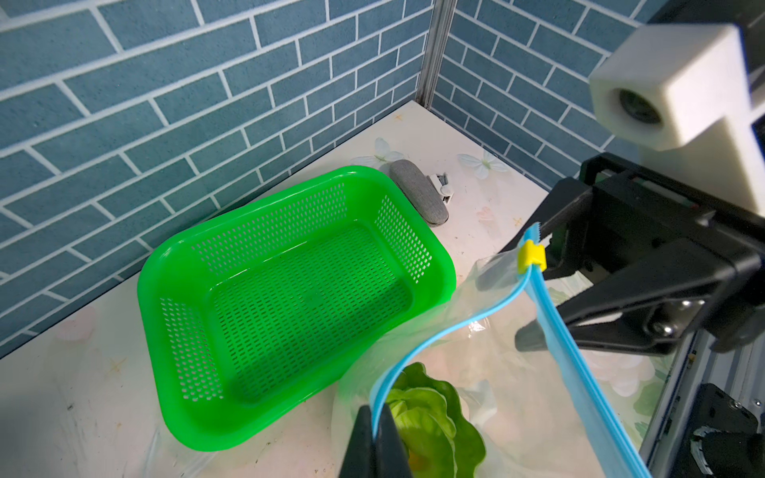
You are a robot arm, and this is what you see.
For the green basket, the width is 26 cm.
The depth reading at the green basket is 43 cm.
